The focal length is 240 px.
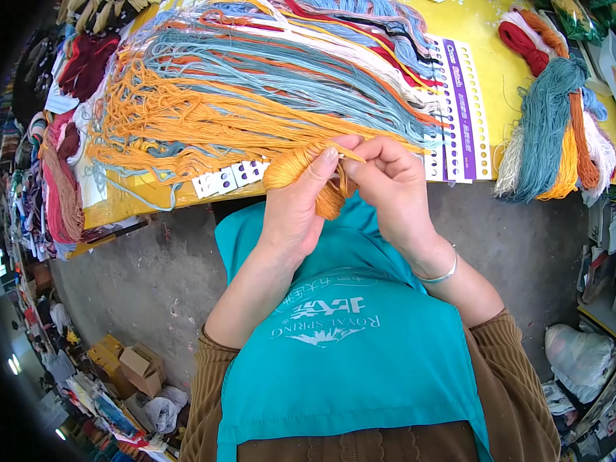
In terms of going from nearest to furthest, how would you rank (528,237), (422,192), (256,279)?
(422,192), (256,279), (528,237)

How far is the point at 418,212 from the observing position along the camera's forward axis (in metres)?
0.204

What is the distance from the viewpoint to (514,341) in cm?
19.1

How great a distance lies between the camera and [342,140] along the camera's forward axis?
21.4 cm

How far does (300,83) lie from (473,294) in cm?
35.7

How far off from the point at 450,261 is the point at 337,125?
0.721 ft

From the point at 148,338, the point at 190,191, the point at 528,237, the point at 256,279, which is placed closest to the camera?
the point at 256,279

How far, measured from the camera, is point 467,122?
265 millimetres

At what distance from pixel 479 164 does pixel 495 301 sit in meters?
0.204

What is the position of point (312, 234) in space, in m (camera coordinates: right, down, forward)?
(0.005, 0.004, 0.255)

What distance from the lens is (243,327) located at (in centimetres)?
27.6

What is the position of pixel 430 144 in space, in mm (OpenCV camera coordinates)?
(162, -117, 273)

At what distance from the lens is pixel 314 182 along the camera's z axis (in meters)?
0.214

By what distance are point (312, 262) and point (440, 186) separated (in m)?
0.800

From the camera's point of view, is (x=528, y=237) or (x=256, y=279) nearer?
(x=256, y=279)

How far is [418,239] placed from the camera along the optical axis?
0.215 m

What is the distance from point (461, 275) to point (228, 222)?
468mm

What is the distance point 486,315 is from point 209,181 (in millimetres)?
458

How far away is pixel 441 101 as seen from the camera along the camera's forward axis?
26.0 centimetres

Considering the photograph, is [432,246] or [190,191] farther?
[190,191]

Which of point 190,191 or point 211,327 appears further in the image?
point 190,191

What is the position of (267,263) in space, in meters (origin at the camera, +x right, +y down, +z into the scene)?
(-0.042, 0.034, 0.241)

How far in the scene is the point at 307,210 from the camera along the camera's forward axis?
219mm
